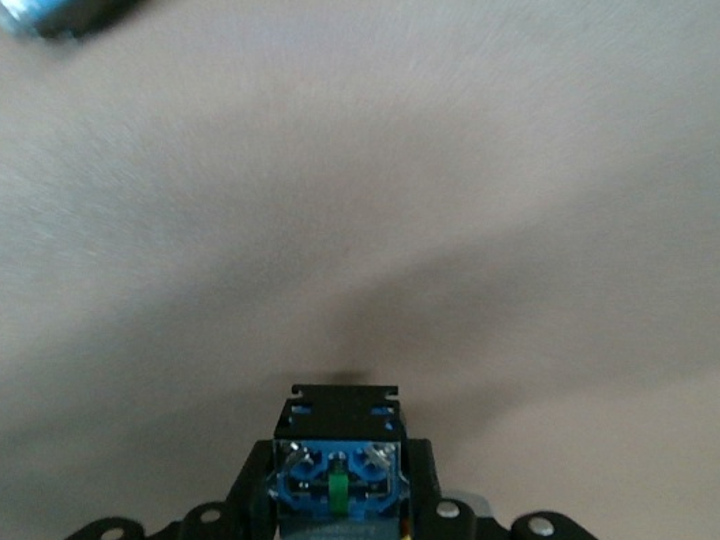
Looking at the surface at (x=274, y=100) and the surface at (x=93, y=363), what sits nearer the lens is the surface at (x=274, y=100).
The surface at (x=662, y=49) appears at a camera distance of 6 in.
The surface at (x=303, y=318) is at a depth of 7 in.
